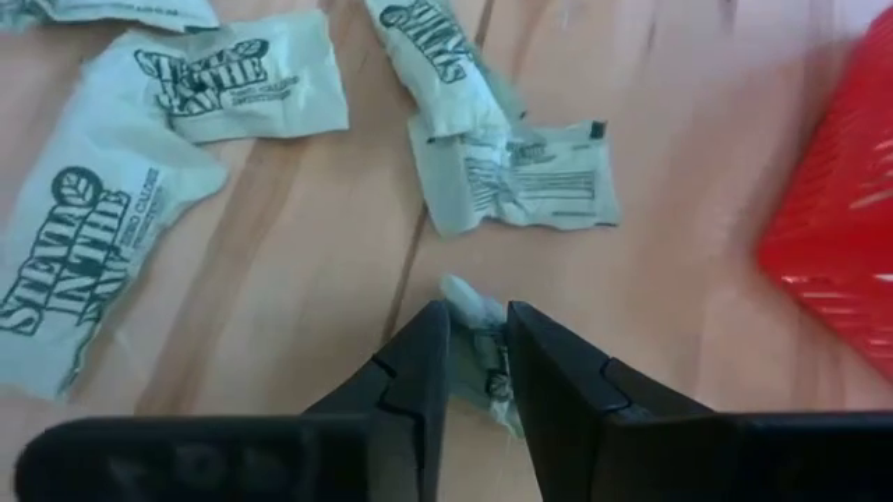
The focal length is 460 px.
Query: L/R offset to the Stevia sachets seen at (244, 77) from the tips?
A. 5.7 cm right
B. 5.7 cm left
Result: B
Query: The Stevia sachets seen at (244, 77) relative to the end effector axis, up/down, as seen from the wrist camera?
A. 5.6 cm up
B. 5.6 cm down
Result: A
